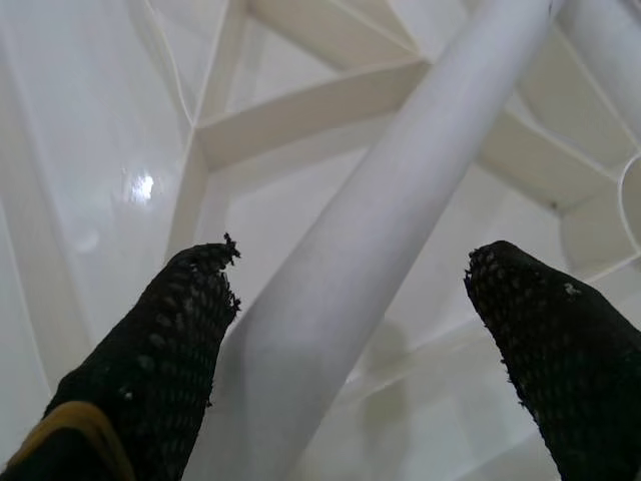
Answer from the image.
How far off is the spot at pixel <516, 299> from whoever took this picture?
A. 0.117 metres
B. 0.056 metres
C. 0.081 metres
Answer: C
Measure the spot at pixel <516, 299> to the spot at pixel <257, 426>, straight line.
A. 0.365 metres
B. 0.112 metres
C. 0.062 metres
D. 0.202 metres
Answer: C
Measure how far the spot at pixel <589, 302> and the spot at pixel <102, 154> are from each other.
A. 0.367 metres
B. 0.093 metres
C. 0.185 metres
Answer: C
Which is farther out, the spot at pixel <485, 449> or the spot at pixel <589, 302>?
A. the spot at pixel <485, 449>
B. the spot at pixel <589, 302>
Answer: A
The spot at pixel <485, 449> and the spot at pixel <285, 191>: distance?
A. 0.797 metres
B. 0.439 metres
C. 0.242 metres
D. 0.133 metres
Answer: D
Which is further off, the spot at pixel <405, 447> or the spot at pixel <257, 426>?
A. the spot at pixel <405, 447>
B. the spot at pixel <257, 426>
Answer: A
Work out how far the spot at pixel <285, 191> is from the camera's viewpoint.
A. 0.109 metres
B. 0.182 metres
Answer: B
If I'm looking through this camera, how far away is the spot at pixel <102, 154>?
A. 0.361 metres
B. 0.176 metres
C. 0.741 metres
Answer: B
